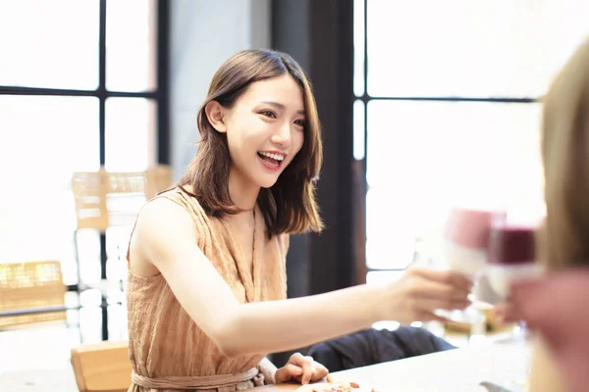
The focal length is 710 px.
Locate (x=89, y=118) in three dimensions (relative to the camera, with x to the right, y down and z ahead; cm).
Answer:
(-145, -55, 504)

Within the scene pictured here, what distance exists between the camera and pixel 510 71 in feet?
14.4

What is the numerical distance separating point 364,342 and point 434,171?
6.22ft

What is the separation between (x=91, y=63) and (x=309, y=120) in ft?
11.8

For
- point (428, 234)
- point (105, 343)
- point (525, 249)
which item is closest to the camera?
point (525, 249)

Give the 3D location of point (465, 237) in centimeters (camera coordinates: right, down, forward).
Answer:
(24, 6, 98)

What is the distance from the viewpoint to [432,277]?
1.06 metres

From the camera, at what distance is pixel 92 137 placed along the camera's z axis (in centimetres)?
506

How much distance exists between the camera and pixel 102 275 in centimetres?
503

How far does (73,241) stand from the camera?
487 centimetres

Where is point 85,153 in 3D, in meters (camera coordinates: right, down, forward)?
(-1.49, -0.30, 5.06)

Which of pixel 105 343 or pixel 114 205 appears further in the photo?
pixel 114 205

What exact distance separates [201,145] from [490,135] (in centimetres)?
297

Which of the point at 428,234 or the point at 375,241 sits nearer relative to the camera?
the point at 428,234

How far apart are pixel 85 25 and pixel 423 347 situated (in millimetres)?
3434

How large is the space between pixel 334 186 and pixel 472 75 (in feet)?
3.84

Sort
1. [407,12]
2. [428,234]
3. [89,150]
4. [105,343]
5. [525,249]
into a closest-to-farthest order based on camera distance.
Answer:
[525,249] → [428,234] → [105,343] → [407,12] → [89,150]

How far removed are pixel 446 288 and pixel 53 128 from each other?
4373 millimetres

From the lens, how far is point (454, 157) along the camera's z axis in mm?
4340

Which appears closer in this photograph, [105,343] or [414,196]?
[105,343]

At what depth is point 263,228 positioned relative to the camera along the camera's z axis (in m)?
1.98

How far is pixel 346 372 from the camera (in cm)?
176

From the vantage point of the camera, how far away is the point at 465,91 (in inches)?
171
